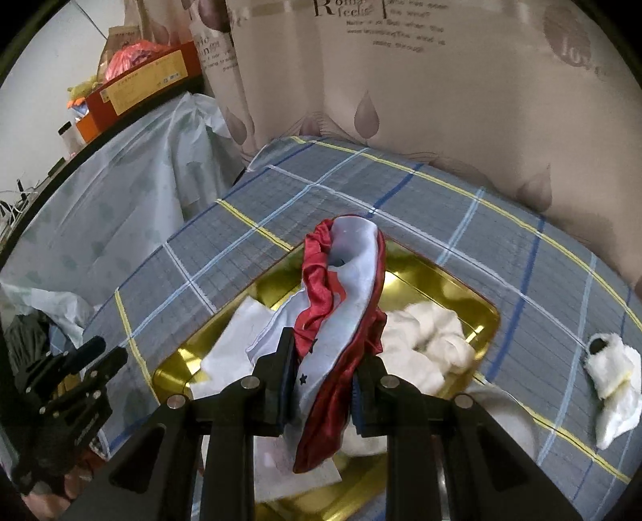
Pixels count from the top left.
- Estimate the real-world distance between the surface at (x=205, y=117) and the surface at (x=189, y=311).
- That's roughly 63.9 centimeters.
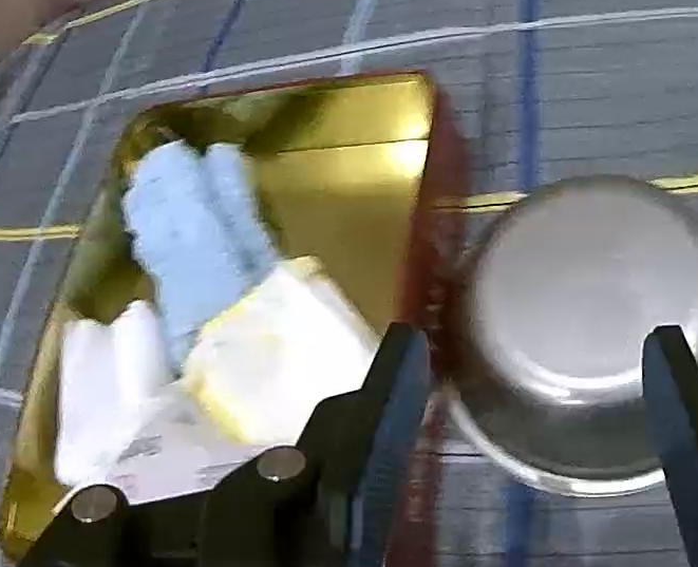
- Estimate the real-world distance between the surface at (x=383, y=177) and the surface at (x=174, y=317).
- That's roughly 11.7 centimeters.
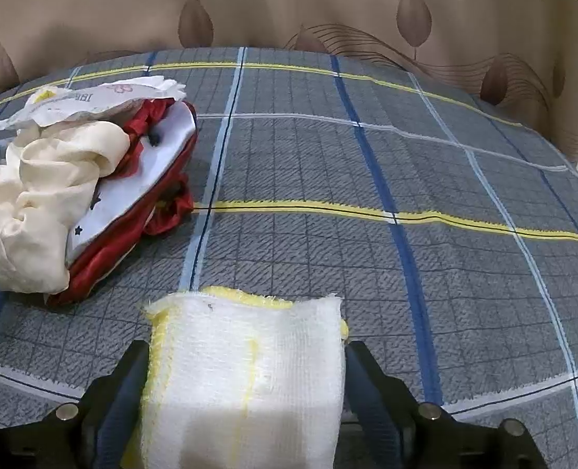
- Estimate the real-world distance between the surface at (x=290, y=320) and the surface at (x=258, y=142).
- That's roughly 15.1 centimeters.
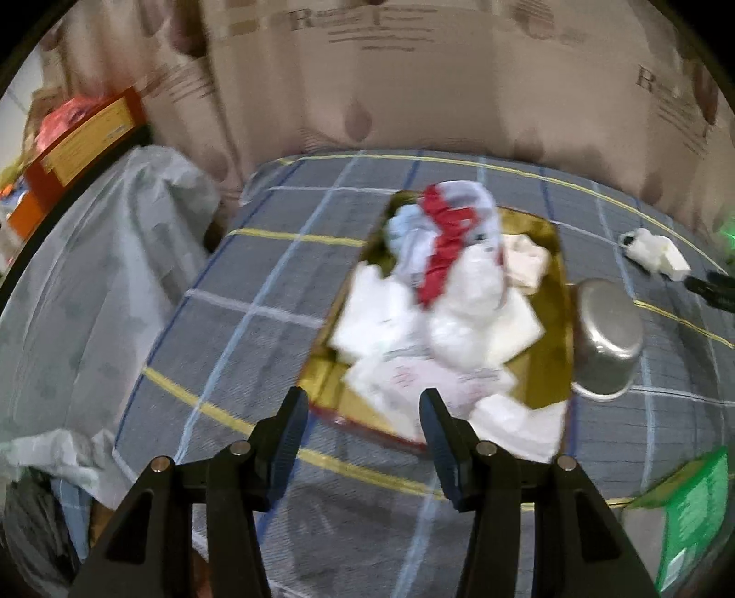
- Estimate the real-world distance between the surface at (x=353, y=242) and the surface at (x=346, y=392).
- That's roughly 17.3 centimeters.
